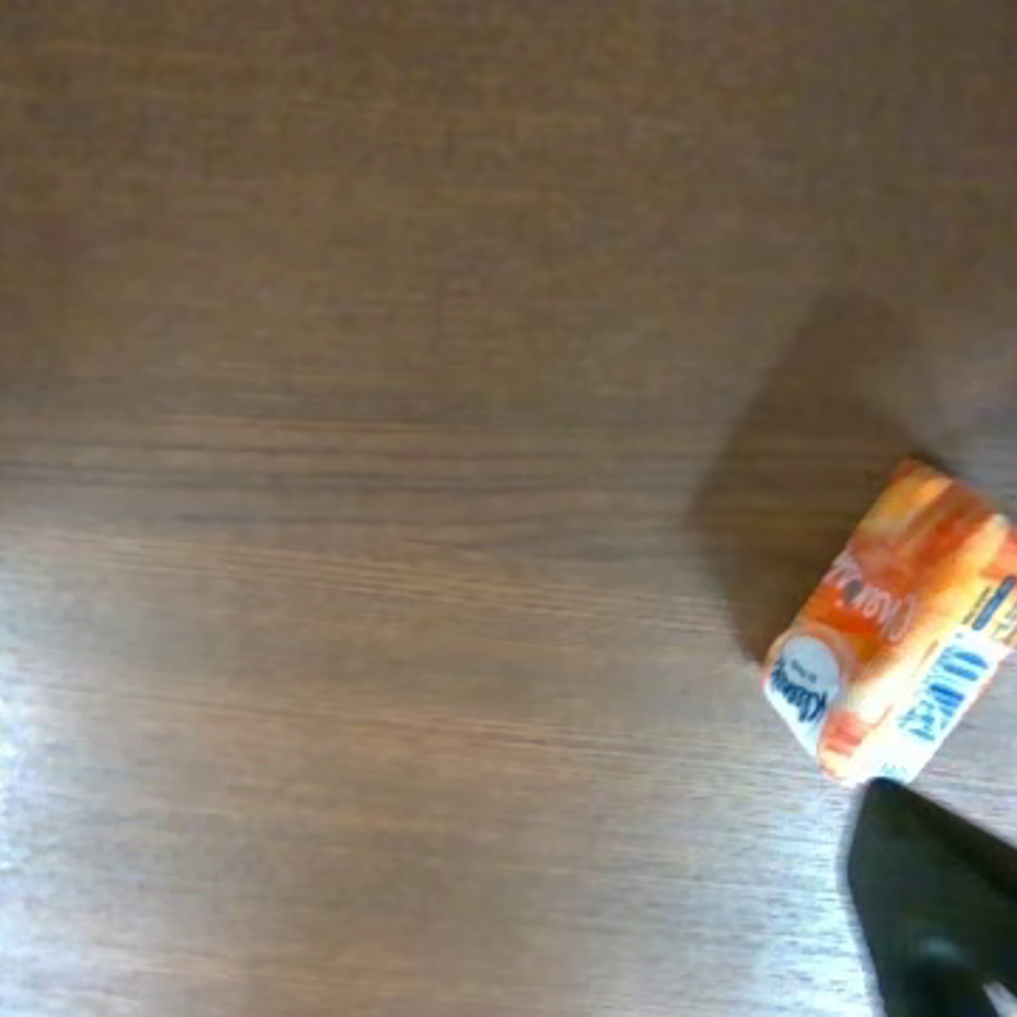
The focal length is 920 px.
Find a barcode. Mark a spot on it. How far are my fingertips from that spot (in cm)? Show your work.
Where the fingertips would meet: at (403, 835), depth ≈ 9.5 cm
Barcode: at (959, 668), depth ≈ 21.0 cm
Ahead = object depth - fingertip depth = 21.0 - 9.5 = 11.5 cm
Right of the fingertips ≈ 12.7 cm
Down from the fingertips ≈ 0.3 cm
Distance = √(ahead² + right² + down²) = √(11.5² + 12.7² + 0.3²) = 17.1 cm
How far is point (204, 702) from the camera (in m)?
0.291
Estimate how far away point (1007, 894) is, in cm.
7.1
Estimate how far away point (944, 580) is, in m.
0.209
